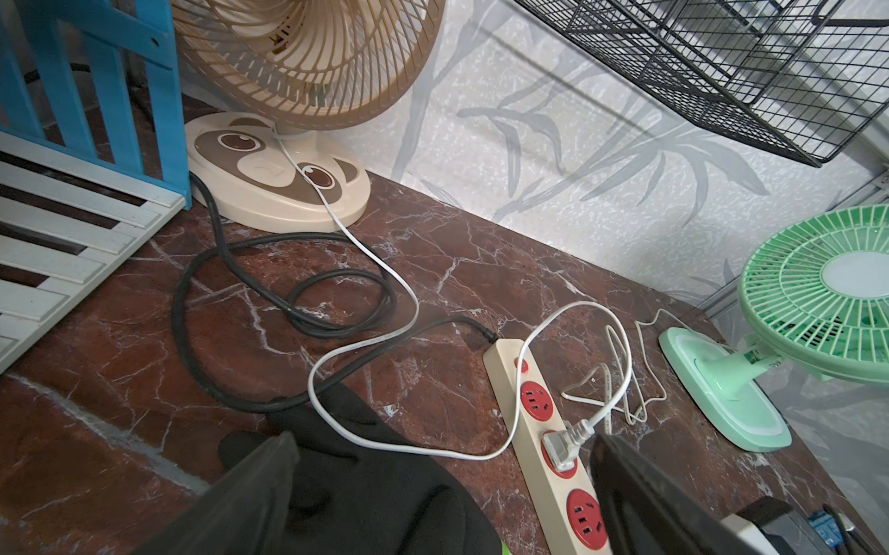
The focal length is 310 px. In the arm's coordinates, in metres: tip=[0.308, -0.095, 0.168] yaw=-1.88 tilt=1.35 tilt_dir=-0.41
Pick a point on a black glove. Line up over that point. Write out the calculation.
Black glove: pixel (366, 480)
Going straight down, the gripper lands: below the picture
Gap right in the picture ≈ 0.008 m
Gap up in the picture ≈ 0.036 m
Picture right, in the arm's axes = (cos(yaw), sin(yaw)) = (cos(-1.88), sin(-1.88)) = (-0.304, -0.953)
Picture up, in the arm's axes = (-sin(yaw), cos(yaw)) = (0.953, -0.304)
Move = gap right × picture right + gap up × picture up = 0.008 × (-0.304, -0.953) + 0.036 × (0.953, -0.304) = (0.032, -0.019) m
New position = tip + move = (0.308, -0.095) + (0.032, -0.019) = (0.340, -0.114) m
Distance to move = √(0.032² + (-0.019)²) = 0.037 m
Lined up to begin with (within 0.02 m)? 0.037 ≥ 0.02, so no
